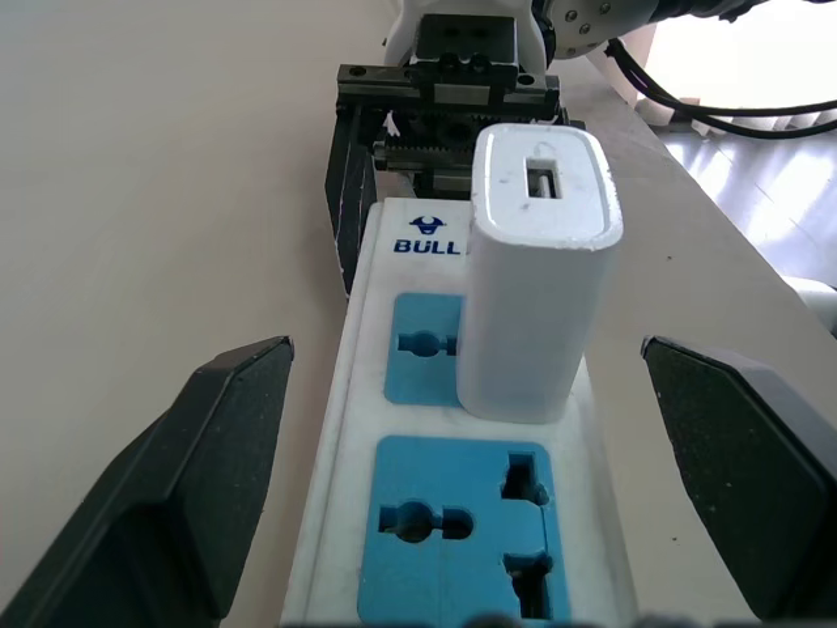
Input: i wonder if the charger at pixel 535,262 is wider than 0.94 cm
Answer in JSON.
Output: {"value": true}
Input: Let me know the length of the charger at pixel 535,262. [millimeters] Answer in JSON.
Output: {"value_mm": 61}
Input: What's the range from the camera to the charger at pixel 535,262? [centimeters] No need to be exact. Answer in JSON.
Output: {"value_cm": 8}
